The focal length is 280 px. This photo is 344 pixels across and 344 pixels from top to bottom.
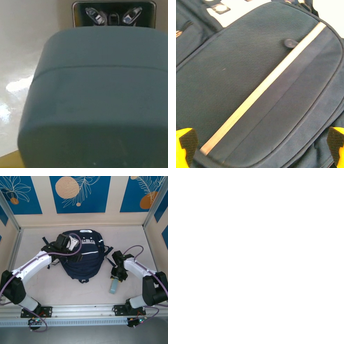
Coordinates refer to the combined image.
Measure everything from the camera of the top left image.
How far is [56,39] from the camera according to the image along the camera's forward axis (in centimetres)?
7.0

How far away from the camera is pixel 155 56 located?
6.3 cm

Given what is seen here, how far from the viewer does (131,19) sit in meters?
0.091

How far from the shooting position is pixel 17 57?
0.372 ft

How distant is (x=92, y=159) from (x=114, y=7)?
0.052 metres

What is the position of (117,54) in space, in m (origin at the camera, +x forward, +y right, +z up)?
(0.063, 0.008, 0.007)

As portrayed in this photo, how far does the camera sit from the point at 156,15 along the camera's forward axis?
0.090 metres

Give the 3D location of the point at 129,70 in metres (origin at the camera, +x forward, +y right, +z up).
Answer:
(0.060, 0.010, 0.003)

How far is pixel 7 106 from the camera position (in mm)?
130

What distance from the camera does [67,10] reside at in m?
0.093

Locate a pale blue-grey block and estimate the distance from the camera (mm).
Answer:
(107, 109), 55 mm

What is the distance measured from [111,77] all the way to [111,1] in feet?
0.129

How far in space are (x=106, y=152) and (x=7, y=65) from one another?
2.88 inches

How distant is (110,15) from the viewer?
9.1 centimetres
